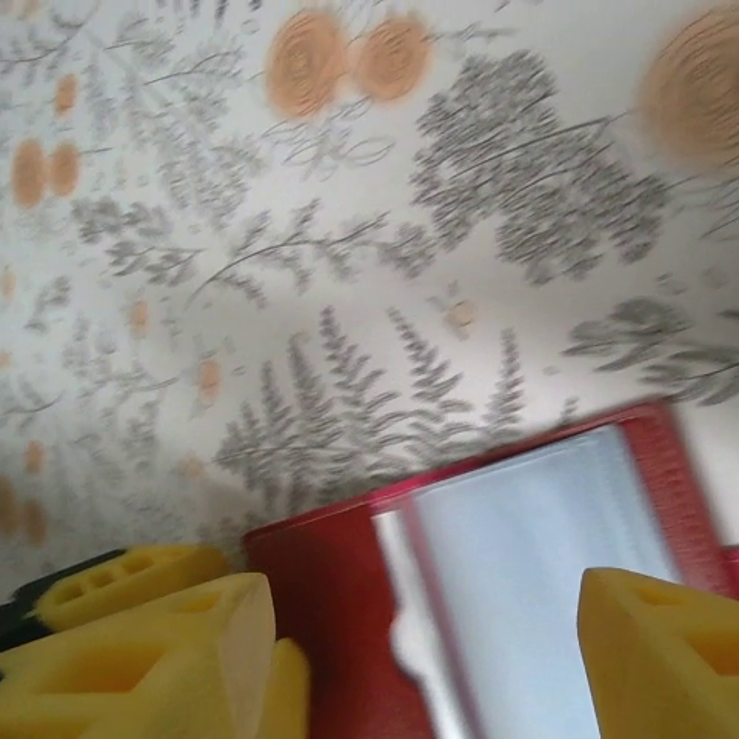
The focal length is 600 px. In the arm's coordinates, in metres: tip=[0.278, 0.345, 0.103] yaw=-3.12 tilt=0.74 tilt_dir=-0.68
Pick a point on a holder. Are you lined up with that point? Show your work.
Holder: pixel (328, 616)
Going straight down, the gripper lands at: (604, 499)
Offset right in the picture: about -0.095 m
Offset up in the picture: about -0.048 m
Picture right, in the arm's axes = (cos(yaw), sin(yaw)) = (cos(-3.12), sin(-3.12)) = (-1.000, -0.022)
Picture up, in the arm's axes = (-sin(yaw), cos(yaw)) = (0.022, -1.000)
Move = offset right * picture right + offset up * picture up = -0.095 * (-1.000, -0.022) + (-0.048) * (0.022, -1.000) = (0.094, 0.050) m
Target = tip + move = (0.278, 0.345) + (0.094, 0.050) = (0.372, 0.395) m
Length of the move = sqrt(0.094^2 + 0.050^2) = 0.106 m
Lined up (within 0.02 m)? 0.106 >= 0.02, so no
